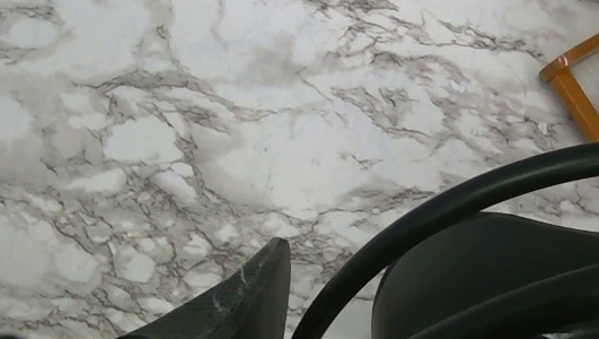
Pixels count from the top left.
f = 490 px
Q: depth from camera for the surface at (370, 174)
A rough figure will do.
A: That's 40 centimetres.
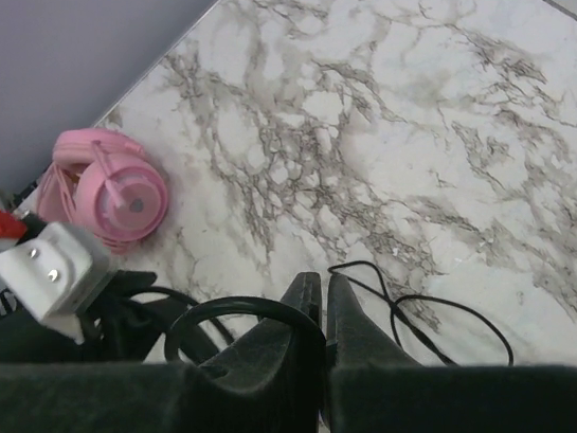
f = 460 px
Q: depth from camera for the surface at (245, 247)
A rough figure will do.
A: That's 55 centimetres.
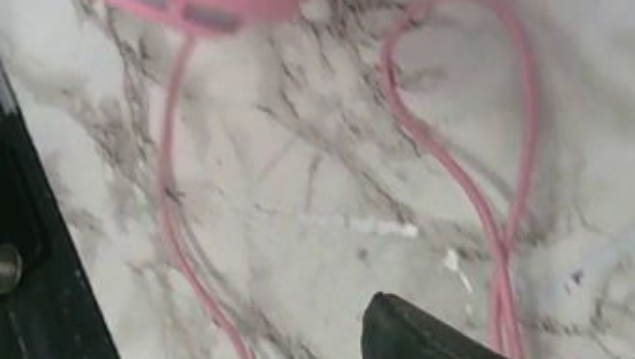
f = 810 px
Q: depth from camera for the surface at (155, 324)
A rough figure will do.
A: That's 41 centimetres.
